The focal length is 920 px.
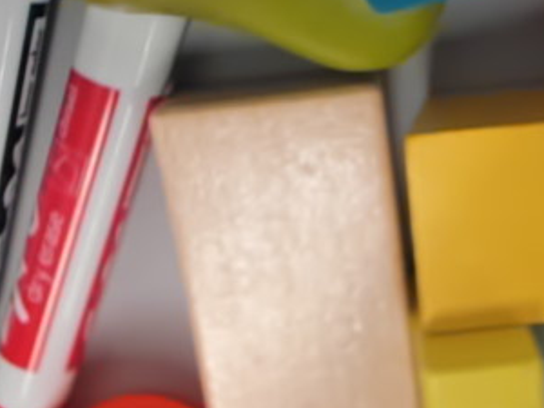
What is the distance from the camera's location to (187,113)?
7.05 inches

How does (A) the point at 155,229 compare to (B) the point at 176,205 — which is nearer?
(B) the point at 176,205

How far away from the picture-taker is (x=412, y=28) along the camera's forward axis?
15.8 centimetres

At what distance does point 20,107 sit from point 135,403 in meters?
0.071

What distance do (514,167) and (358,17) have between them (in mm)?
39

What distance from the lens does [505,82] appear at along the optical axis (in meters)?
0.188

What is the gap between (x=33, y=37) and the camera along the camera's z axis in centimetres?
18.3

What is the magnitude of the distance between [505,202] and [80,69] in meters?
0.085

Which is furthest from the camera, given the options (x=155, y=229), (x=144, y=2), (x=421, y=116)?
(x=155, y=229)

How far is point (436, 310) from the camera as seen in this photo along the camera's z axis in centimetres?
17.2

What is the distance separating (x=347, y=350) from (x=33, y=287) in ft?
0.215

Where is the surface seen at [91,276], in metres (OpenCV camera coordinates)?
(-0.037, 0.015, 0.198)

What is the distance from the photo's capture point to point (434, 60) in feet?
0.618

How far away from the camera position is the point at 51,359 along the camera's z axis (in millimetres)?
201

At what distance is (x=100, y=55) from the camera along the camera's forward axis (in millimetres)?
180

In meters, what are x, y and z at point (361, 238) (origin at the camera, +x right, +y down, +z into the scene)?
(0.018, 0.007, 0.181)

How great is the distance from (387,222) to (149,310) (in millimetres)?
63

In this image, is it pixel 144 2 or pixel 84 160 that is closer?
pixel 144 2

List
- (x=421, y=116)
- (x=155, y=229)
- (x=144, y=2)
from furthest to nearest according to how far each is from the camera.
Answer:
(x=155, y=229), (x=421, y=116), (x=144, y=2)

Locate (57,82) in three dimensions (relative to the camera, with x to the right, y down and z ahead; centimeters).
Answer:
(-4.4, -2.5, 19.6)

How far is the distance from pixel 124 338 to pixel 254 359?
0.037 metres

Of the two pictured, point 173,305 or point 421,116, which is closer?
point 421,116

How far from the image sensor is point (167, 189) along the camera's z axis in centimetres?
18.4
